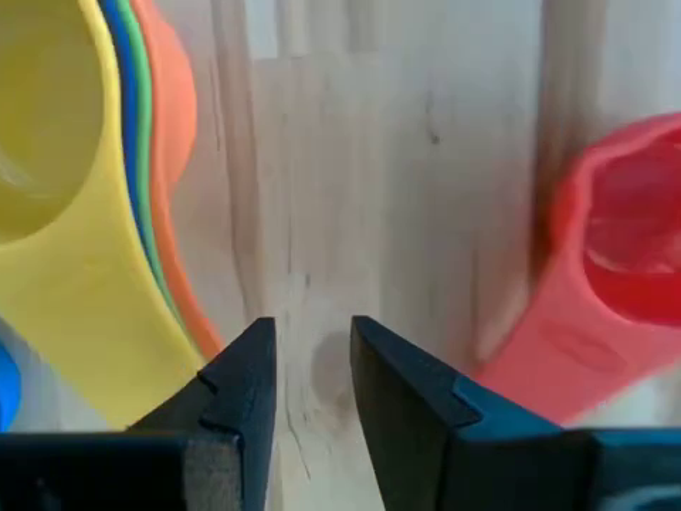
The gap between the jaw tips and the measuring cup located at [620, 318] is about 8 centimetres.
